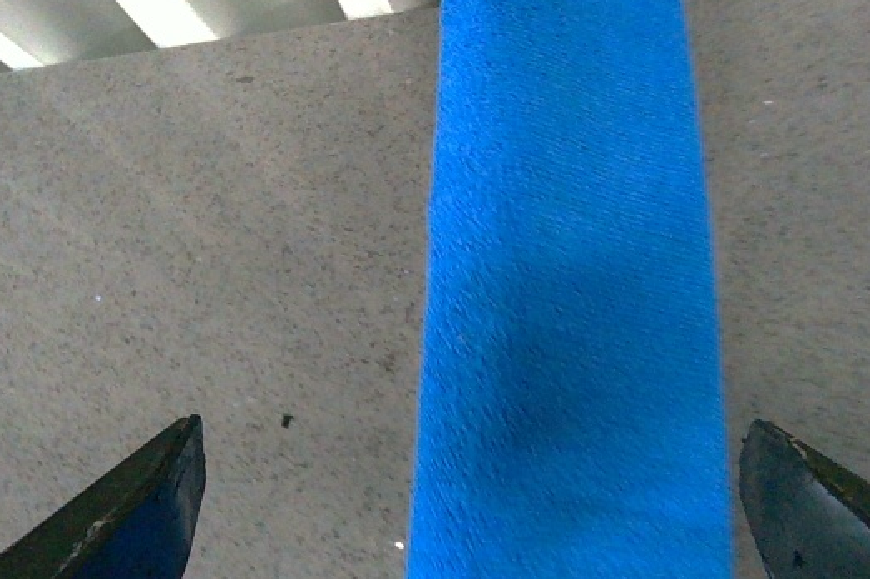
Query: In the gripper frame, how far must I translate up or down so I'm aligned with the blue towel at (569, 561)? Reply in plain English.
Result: Measured in the wrist cam image, the blue towel at (569, 561)'s vertical distance from the end effector's aim line is 0.071 meters down.
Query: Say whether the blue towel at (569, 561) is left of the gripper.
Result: No
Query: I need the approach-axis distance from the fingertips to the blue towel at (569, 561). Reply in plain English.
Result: The gripper's remaining advance to be level with the blue towel at (569, 561) is 0.036 meters.
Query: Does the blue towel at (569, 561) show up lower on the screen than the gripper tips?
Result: Yes.
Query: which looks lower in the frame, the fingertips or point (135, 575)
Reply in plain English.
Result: Point (135, 575) is lower in the frame.
